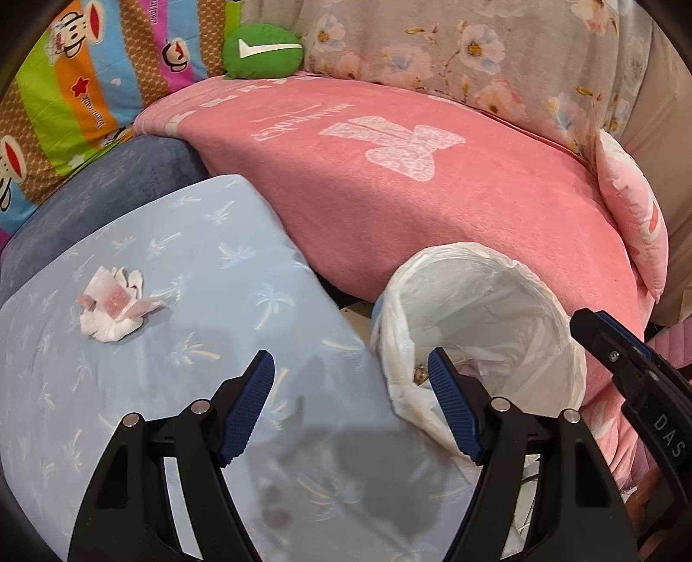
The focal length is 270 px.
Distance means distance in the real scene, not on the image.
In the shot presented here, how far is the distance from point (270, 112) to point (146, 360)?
21.13 inches

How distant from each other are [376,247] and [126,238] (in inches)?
15.18

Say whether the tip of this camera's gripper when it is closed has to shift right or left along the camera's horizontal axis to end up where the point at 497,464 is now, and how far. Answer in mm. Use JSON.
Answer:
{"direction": "right", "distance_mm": 38}

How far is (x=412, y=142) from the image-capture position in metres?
0.423

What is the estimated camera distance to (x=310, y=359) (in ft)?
0.718

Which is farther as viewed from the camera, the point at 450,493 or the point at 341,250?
the point at 341,250

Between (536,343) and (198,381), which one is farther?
(536,343)

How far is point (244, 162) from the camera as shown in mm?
436

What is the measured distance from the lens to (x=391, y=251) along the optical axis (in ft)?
1.239

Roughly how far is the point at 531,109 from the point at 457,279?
2.384 feet

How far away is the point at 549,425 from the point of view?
2.53 inches

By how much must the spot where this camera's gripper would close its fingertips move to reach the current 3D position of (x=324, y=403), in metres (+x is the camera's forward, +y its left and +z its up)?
(0.066, 0.022, -0.061)

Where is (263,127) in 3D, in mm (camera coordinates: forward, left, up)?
(417, 166, 291)

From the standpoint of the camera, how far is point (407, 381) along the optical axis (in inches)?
7.64

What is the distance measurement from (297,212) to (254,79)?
760 millimetres

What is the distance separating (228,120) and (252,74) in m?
0.597

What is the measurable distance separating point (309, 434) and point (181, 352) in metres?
0.139

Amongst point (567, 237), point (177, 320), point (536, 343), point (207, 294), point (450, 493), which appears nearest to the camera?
point (450, 493)

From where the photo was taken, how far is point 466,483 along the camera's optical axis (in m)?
0.156

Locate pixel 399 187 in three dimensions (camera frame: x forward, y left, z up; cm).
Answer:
(33.1, -6.3, 12.6)

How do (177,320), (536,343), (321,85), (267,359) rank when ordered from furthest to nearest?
(321,85) > (536,343) > (177,320) > (267,359)

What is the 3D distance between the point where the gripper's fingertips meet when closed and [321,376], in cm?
9.4

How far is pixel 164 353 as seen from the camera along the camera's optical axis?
20.2cm

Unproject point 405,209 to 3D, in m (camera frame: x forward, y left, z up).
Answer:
(0.333, -0.069, 0.095)

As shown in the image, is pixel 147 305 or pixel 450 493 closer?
pixel 450 493

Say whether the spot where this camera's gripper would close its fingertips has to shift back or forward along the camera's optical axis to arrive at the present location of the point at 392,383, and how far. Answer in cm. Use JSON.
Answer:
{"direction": "forward", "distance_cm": 6.1}

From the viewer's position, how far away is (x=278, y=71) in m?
0.800
